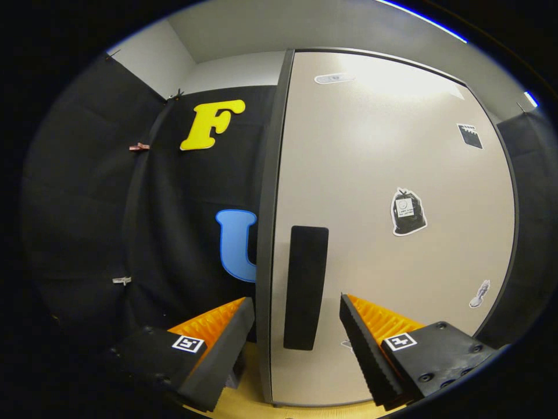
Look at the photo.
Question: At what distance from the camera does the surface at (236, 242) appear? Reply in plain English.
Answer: The camera's distance to the surface at (236, 242) comes out to 61.0 cm.

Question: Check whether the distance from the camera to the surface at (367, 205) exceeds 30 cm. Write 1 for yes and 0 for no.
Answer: 0

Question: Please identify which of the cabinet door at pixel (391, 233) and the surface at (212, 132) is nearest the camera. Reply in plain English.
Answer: Weighing the cabinet door at pixel (391, 233) against the surface at (212, 132) for camera distance, the nearer is the cabinet door at pixel (391, 233).

